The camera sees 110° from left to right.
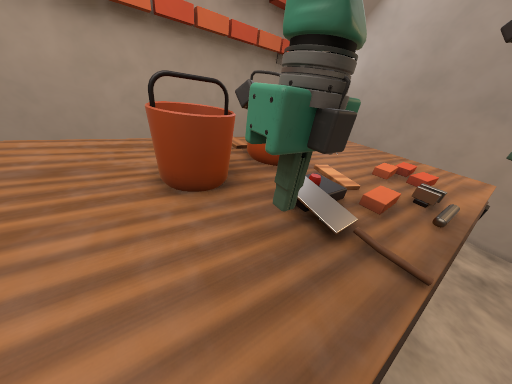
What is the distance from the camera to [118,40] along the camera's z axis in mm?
1469

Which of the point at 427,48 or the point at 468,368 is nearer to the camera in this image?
the point at 468,368

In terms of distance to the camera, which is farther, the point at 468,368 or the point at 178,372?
the point at 468,368

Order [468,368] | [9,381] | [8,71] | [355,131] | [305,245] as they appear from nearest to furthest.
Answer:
[9,381], [305,245], [468,368], [8,71], [355,131]

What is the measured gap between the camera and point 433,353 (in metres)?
0.852

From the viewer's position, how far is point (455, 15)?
59.33 inches

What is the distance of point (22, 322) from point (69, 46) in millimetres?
2074

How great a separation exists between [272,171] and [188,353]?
0.407m

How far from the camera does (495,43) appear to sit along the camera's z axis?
1376 mm

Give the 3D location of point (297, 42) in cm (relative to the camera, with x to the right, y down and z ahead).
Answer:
(3.3, -11.9, 14.4)

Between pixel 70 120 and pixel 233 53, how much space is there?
5.465 ft

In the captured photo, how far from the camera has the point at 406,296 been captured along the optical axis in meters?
0.213

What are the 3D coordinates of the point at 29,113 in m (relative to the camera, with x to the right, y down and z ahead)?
(-1.743, -0.604, 1.393)

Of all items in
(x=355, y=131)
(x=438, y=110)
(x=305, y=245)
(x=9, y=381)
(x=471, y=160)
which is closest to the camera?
(x=9, y=381)

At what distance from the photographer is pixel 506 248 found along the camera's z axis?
150.6 centimetres

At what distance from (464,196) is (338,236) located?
1.725 feet

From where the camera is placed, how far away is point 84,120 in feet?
5.181

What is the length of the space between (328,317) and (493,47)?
96.63 inches

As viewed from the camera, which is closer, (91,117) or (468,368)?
(468,368)

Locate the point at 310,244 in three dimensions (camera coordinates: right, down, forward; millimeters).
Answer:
(80, 77, 267)

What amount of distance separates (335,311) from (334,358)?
0.136 ft

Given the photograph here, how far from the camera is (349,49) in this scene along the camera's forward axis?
0.139 metres

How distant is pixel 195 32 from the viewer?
67.48 inches
